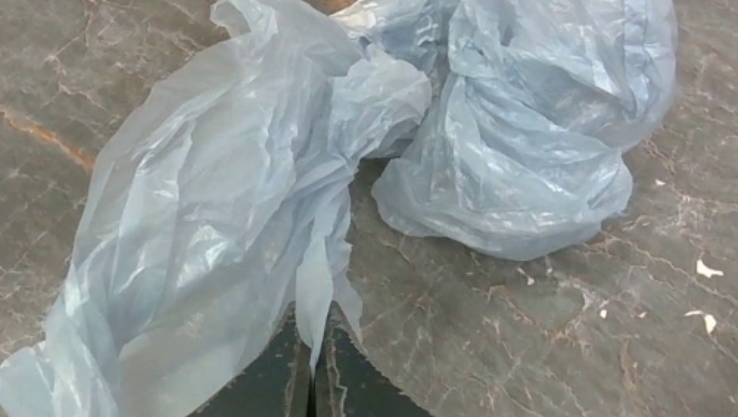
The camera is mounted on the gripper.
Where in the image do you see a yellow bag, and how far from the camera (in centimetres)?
Not visible.
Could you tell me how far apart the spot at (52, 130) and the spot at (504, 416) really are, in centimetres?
25.1
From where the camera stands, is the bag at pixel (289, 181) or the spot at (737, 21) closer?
bag at pixel (289, 181)
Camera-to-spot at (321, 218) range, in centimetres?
15.2
